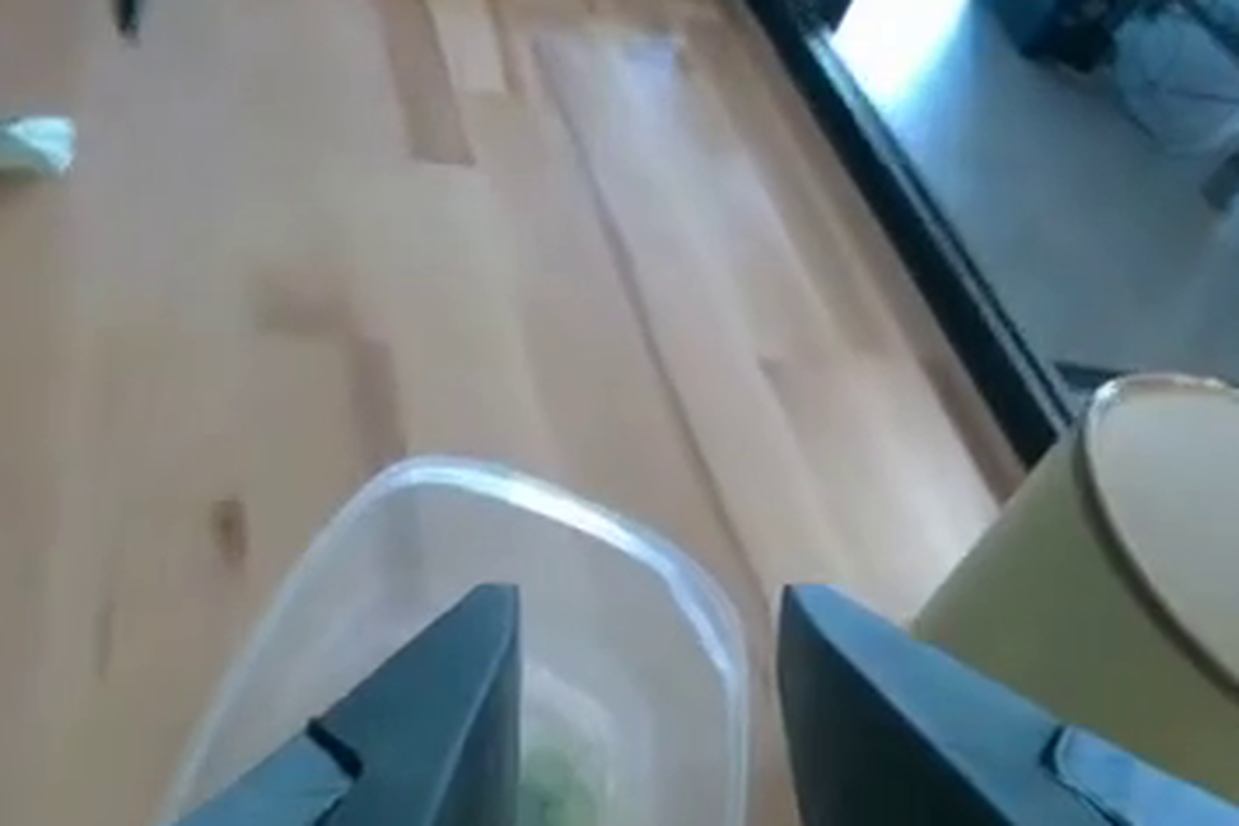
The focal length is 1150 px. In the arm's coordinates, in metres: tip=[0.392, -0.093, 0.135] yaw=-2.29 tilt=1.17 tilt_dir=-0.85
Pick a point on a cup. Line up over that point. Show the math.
Cup: at (1209, 596)
Spot straight below the gripper: below the image
Offset right in the image ≈ 0.114 m
Offset up in the image ≈ 0.056 m
Image right, in the arm's axes = (cos(yaw), sin(yaw)) = (cos(-2.29), sin(-2.29)) = (-0.659, -0.752)
Image up, in the arm's axes = (-sin(yaw), cos(yaw)) = (0.752, -0.659)
Move = offset right × image right + offset up × image up = 0.114 × (-0.659, -0.752) + 0.056 × (0.752, -0.659) = (-0.033, -0.123) m
Target = tip + move = (0.392, -0.093) + (-0.033, -0.123) = (0.359, -0.216) m
Length of the move = √((-0.033)² + (-0.123)²) = 0.127 m
Already lined up (within 0.02 m)? 0.127 ≥ 0.02, so no
